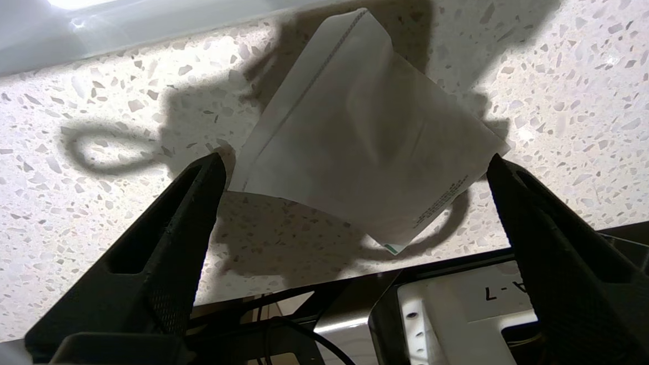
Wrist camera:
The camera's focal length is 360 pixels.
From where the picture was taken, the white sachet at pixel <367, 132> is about 4.8 inches away.
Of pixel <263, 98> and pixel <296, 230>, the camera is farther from pixel <296, 230>.
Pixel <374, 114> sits 4.7 inches from the camera.
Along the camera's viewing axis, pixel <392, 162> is 5.1 inches out.
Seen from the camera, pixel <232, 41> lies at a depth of 4.6 inches.
